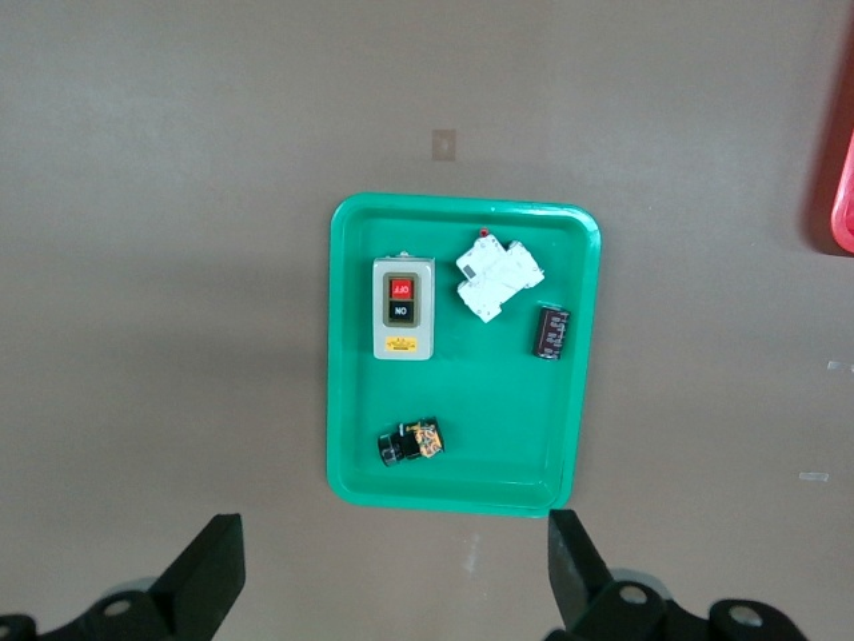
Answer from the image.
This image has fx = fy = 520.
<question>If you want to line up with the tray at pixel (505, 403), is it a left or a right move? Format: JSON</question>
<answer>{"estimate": "right"}</answer>
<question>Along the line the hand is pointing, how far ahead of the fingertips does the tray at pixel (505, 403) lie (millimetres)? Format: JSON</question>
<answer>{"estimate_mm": 385}</answer>
